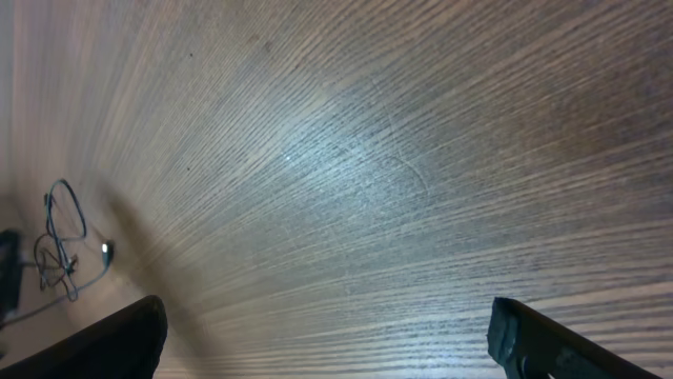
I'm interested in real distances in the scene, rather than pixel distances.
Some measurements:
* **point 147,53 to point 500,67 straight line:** 10.4 in
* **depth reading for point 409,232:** 6.7 in
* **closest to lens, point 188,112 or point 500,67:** point 500,67
